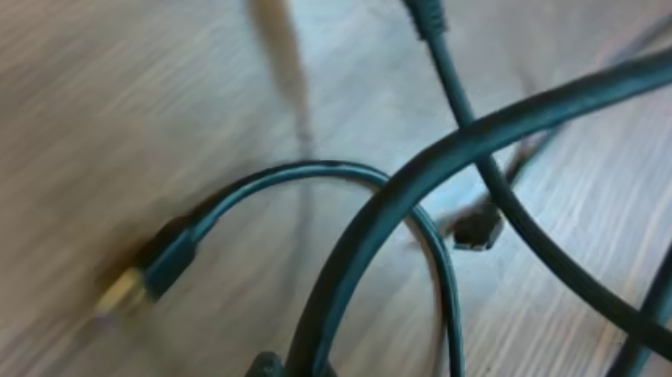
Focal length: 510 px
Camera distance of the surface at <385, 113>? 20.1 centimetres
Calculate the distance from the surface at <190, 313> to the gold-tipped plug at <135, 281>. 2.2 centimetres
Please determine how far apart the surface at <481, 82> and the surface at <226, 228> are. 14.5 centimetres
Between the surface at <385, 113> and the surface at <63, 281>, how far is it? 12.8 centimetres
How far do you reckon the surface at <208, 124> is from the surface at <330, 371>? 9.3 centimetres
Would you say the gold-tipped plug at <135, 281> lies more than 20 centimetres from where the camera is? Answer yes or no. no
